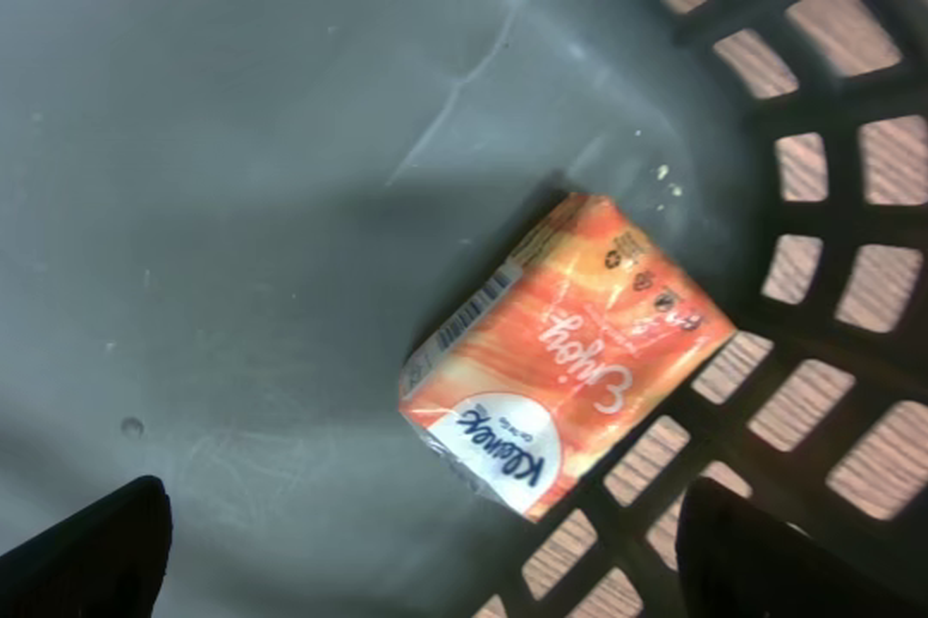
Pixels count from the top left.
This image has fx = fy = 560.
how far to the orange packet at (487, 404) from the fingertips
Use a full sentence.
Answer: The Euclidean distance from the gripper fingertips to the orange packet is 6.7 cm.
